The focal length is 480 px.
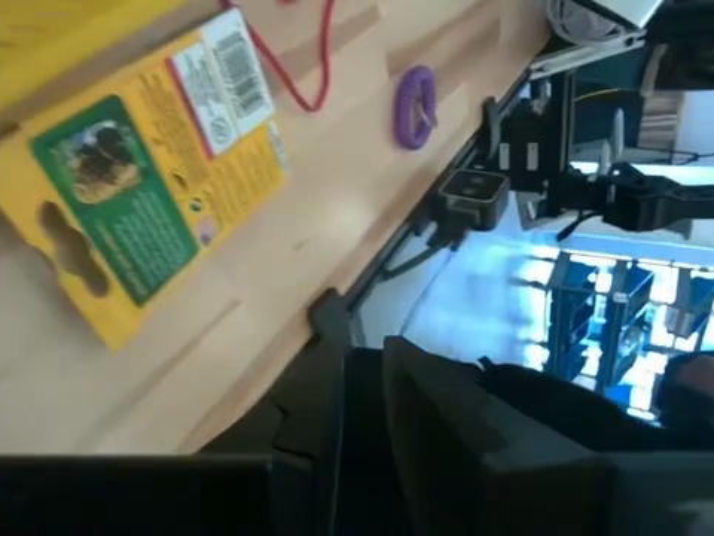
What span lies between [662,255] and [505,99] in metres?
4.53

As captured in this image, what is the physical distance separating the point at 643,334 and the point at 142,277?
5.07m

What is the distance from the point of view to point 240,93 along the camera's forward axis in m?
0.18

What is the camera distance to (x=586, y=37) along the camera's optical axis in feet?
2.05

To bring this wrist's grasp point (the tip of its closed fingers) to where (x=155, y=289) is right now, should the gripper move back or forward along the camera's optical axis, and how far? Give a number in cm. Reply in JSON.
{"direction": "forward", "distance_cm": 5.2}

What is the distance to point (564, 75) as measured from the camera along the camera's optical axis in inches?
27.39

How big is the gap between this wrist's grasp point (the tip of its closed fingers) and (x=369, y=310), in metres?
0.22

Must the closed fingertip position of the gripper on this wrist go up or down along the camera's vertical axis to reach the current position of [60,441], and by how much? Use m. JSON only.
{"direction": "down", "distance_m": 0.037}

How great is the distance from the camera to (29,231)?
12.2 centimetres

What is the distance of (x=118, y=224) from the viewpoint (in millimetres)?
147

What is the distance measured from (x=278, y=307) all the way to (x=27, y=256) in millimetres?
125

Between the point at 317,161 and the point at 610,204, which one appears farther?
the point at 610,204

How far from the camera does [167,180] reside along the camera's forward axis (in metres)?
0.16

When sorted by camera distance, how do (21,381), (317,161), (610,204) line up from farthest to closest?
(610,204)
(317,161)
(21,381)

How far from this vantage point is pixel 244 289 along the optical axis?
0.719ft

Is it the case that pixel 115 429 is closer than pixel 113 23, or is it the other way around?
pixel 113 23

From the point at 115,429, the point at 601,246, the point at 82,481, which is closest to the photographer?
the point at 82,481

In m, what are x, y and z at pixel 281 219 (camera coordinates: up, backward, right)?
(0.024, -0.236, -0.037)

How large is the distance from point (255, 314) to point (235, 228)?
0.172 feet

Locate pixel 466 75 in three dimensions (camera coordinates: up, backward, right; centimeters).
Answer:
(16.9, -43.0, 9.5)

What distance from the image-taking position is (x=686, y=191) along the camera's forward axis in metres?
0.73

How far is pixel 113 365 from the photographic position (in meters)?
0.17

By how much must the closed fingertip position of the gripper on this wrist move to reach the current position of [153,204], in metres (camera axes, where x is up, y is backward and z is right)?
(0.041, -0.048, -0.070)

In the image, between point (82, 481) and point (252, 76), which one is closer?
point (82, 481)

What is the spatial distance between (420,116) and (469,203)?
7.3 cm

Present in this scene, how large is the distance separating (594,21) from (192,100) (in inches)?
24.35

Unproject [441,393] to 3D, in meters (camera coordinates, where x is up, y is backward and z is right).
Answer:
(-0.020, -0.077, 0.013)
